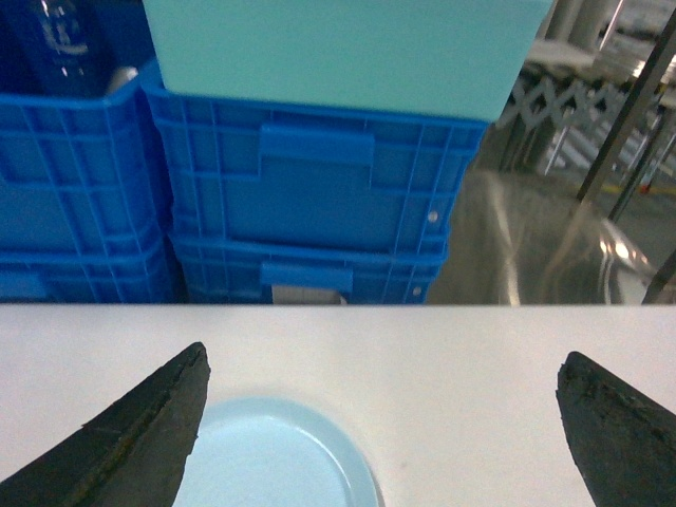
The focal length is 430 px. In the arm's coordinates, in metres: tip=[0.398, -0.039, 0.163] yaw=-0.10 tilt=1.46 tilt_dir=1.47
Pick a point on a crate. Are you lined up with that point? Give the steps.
Crate: pixel (264, 173)
Going straight down, the gripper lands: below the picture
Error right in the picture ≈ -0.084 m
Error up in the picture ≈ 0.315 m
Picture right, in the arm's axes = (cos(yaw), sin(yaw)) = (cos(-0.10), sin(-0.10)) = (0.995, -0.100)
Picture up, in the arm's axes = (-sin(yaw), cos(yaw)) = (0.100, 0.995)
Move = error right * picture right + error up * picture up = -0.084 * (0.995, -0.100) + 0.315 * (0.100, 0.995) = (-0.052, 0.322) m
Goal = tip + move = (0.398, -0.039) + (-0.052, 0.322) = (0.346, 0.283) m
Distance to move = sqrt((-0.052)^2 + 0.322^2) = 0.326 m
Lined up (within 0.02 m)? 0.326 >= 0.02, so no
